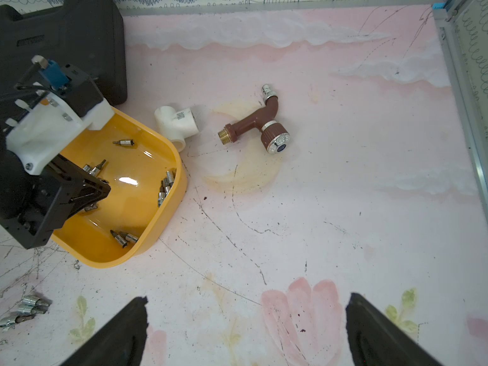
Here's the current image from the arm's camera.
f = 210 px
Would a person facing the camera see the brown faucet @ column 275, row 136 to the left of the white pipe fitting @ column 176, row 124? yes
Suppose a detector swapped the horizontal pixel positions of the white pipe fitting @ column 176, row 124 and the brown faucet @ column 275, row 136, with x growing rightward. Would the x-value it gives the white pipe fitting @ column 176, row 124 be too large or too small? too large
